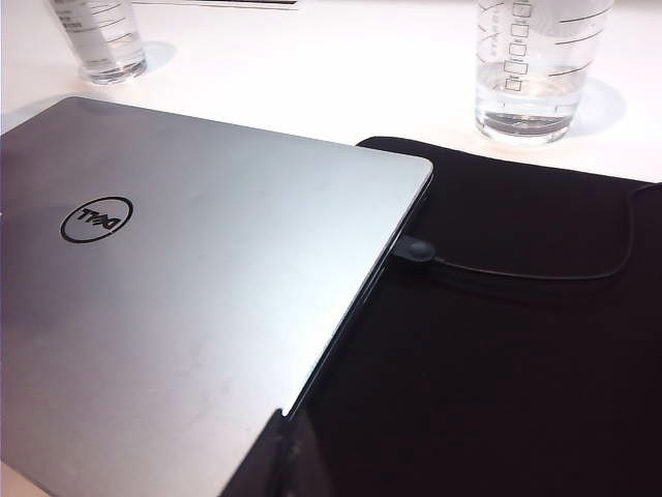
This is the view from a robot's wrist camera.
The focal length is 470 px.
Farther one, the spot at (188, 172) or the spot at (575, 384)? spot at (188, 172)
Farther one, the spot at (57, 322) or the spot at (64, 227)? spot at (64, 227)
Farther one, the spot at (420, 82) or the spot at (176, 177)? spot at (420, 82)
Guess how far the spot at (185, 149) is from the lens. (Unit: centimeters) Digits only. 30
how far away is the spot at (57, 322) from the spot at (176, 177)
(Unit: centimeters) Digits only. 11
